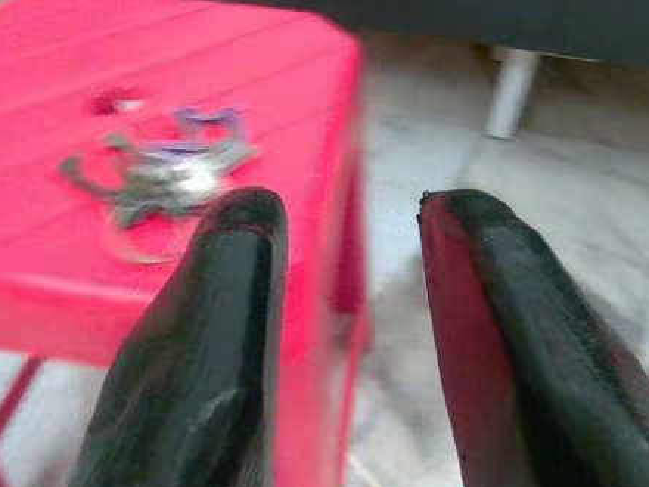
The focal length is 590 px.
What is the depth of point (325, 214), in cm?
28.5
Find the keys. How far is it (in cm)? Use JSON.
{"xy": [161, 173], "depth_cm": 28.2}
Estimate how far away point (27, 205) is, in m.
0.28
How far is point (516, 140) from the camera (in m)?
1.06
